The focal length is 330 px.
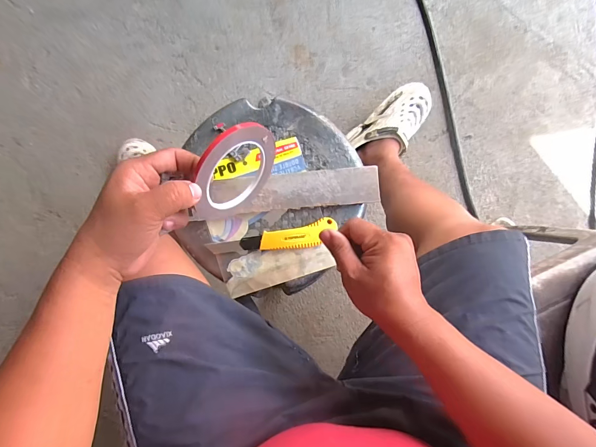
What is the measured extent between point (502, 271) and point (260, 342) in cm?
33.9

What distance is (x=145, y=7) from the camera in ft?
3.240

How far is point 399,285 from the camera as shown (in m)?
0.345

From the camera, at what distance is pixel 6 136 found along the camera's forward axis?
3.049 ft

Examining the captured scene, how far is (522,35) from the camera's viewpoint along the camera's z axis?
39.56 inches

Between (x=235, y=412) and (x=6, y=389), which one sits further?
(x=235, y=412)

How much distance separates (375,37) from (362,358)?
2.982ft

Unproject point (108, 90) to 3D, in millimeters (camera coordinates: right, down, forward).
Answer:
(-550, -384, 944)

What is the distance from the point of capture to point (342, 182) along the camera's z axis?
515 millimetres

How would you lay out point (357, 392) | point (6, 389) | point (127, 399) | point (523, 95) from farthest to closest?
point (523, 95) → point (357, 392) → point (127, 399) → point (6, 389)

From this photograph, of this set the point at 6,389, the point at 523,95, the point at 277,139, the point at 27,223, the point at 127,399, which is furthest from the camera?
the point at 523,95

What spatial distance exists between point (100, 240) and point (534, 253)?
112.8 cm

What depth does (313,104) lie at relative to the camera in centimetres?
98.1

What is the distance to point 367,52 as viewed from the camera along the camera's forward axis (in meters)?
1.000

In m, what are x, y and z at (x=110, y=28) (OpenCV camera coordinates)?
(-0.555, -0.574, 0.971)

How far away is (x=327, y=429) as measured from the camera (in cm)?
34.3

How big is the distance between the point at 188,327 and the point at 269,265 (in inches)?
6.43

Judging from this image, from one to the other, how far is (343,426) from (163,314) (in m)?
0.240

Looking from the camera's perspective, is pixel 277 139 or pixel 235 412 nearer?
pixel 235 412

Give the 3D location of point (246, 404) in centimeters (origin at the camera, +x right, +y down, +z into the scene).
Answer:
(-6.3, 21.9, 38.6)

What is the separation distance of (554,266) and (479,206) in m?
0.431

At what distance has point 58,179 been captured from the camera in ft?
3.056

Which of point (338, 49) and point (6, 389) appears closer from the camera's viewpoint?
point (6, 389)
